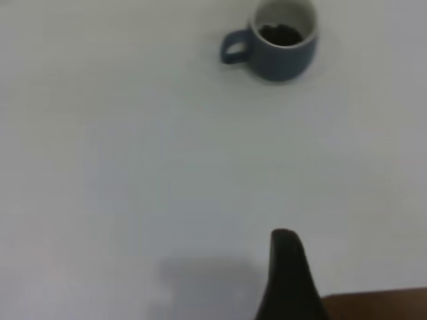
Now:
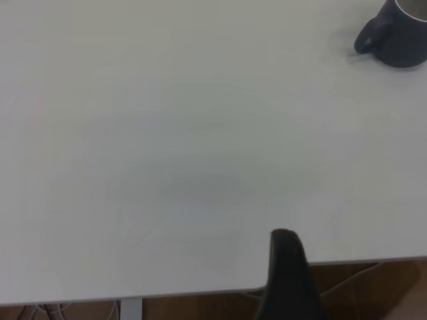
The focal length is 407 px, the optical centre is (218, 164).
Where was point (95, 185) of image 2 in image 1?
[123, 218]
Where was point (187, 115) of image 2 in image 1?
[209, 140]
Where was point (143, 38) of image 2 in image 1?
[159, 51]
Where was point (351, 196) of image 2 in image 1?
[373, 225]
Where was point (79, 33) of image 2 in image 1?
[92, 47]
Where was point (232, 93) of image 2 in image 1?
[254, 113]
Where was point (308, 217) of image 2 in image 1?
[330, 248]
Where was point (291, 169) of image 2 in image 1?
[314, 197]
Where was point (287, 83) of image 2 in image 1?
[311, 100]
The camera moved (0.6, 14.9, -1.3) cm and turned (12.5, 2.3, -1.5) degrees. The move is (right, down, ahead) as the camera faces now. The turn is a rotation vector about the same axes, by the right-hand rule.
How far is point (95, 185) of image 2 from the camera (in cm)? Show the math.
In image 1: (123, 218)
Lens distortion: small
Without the rotation = (123, 218) rotated by (-12.5, -2.3, 1.5) degrees = (97, 311)
Parallax in y = 311 − 185 = 126 px
Pixels from centre = 311 − 164 = 147 px
Depth = (focal length × move down − pixels from centre × move ahead) ÷ parallax = (407 × 14.9 − 147 × (-1.3)) ÷ 126 = (6064.3 − (-191.1)) ÷ 126 = 6255.4 ÷ 126 = 49.6 cm
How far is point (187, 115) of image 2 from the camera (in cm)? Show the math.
In image 1: (209, 140)
Lens distortion: small
Without the rotation = (209, 140) rotated by (-12.5, -2.3, 1.5) degrees = (192, 229)
Parallax in y = 229 − 115 = 114 px
Pixels from centre = 229 − 164 = 65 px
Depth = (focal length × move down − pixels from centre × move ahead) ÷ parallax = (407 × 14.9 − 65 × (-1.3)) ÷ 114 = (6064.3 − (-84.5)) ÷ 114 = 6148.8 ÷ 114 = 53.9 cm
